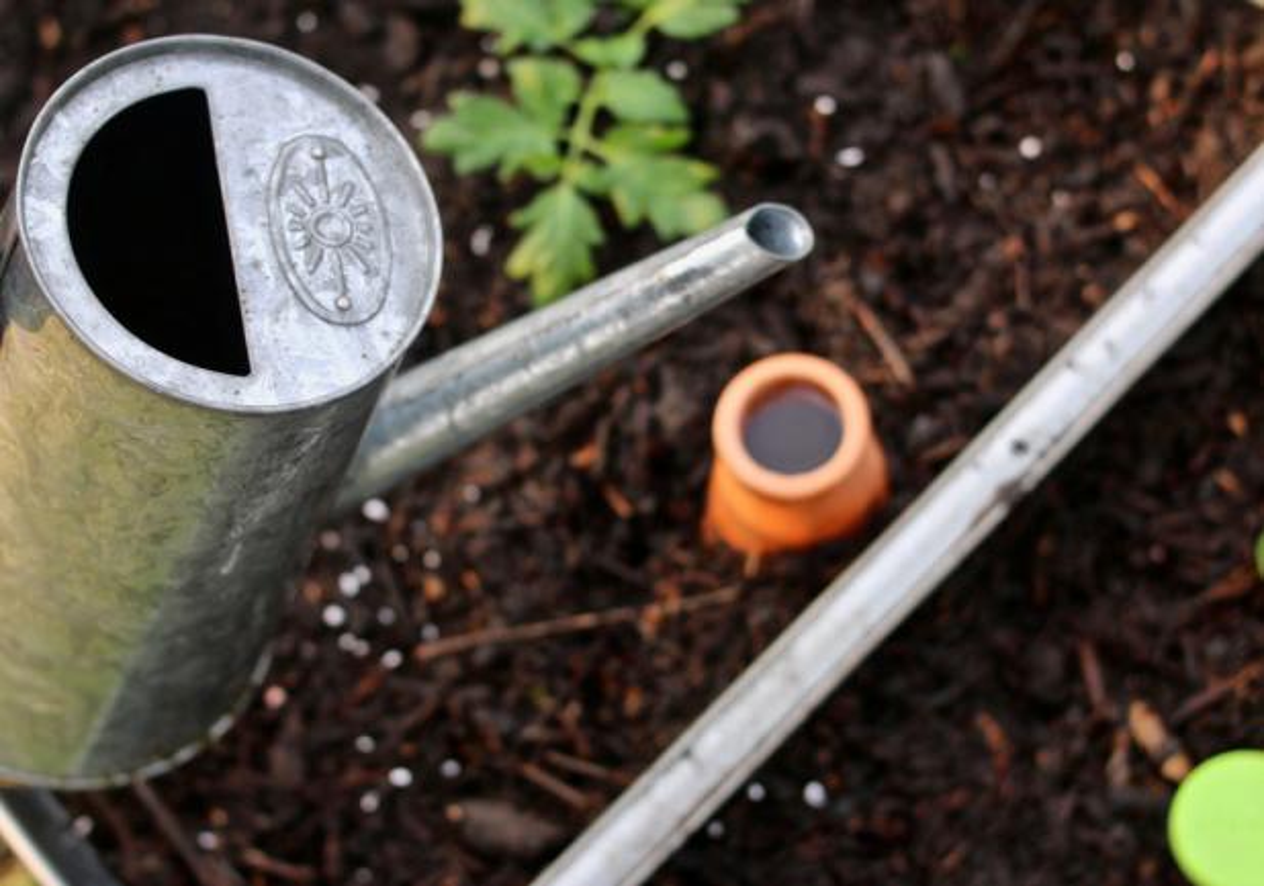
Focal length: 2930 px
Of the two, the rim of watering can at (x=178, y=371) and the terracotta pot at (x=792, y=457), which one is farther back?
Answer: terracotta pot
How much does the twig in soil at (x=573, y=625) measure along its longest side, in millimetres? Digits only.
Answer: 127
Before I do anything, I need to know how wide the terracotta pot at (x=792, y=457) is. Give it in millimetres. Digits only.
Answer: 66
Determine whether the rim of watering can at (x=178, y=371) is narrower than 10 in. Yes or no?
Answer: yes
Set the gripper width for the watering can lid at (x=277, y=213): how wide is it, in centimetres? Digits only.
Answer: 12
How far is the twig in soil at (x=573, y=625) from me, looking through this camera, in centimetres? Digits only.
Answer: 112
